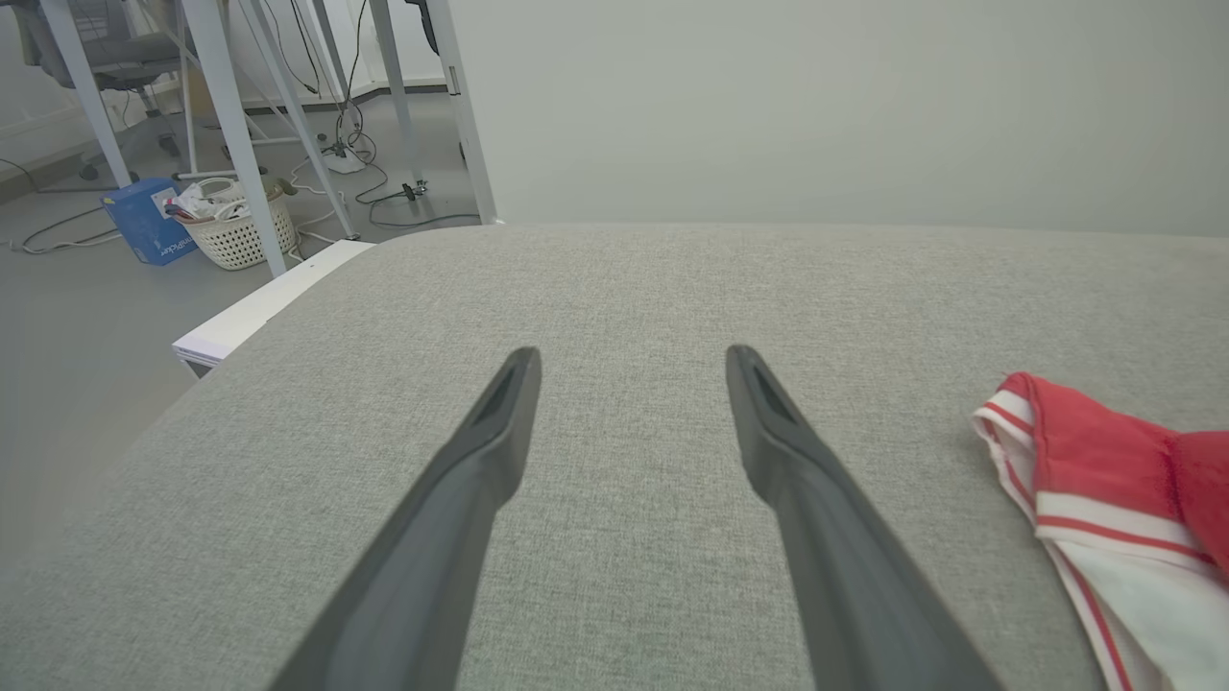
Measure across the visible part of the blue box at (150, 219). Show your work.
Actual size: about 23.6 cm
Edge pixels: (134, 181), (169, 262)
Apparent size = sqrt((169 - 134)^2 + (262 - 181)^2) = 88 px
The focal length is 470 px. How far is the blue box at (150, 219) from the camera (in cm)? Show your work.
Depth = focal length * actual size / apparent size = 470 * 23.6 / 88 = 126.0 cm
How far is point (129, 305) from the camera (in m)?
1.202
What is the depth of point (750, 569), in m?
0.172
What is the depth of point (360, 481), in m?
0.218
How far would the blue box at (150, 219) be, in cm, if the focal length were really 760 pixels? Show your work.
Depth = focal length * actual size / apparent size = 760 * 23.6 / 88 = 203.8 cm
